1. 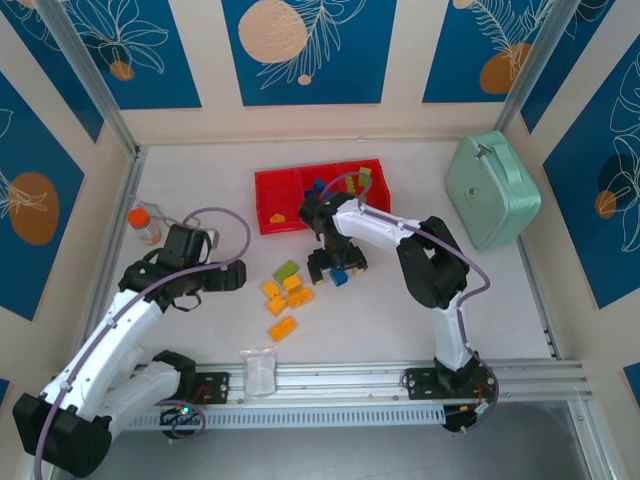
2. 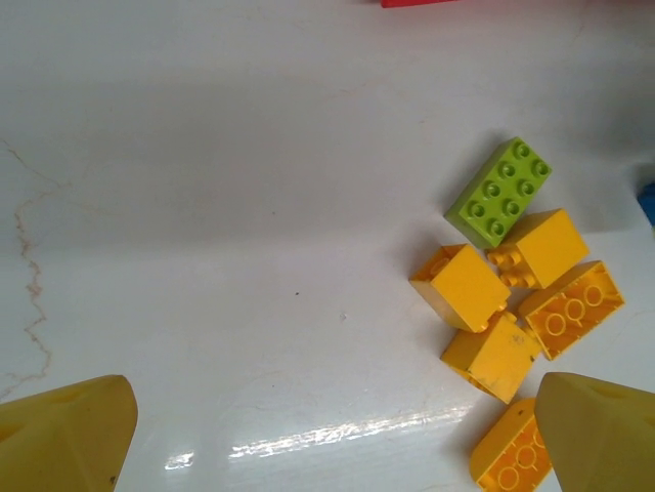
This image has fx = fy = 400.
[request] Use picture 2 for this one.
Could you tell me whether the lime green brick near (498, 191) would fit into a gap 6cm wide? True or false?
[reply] True.
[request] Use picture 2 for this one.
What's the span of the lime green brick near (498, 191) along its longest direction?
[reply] About 6.7cm.
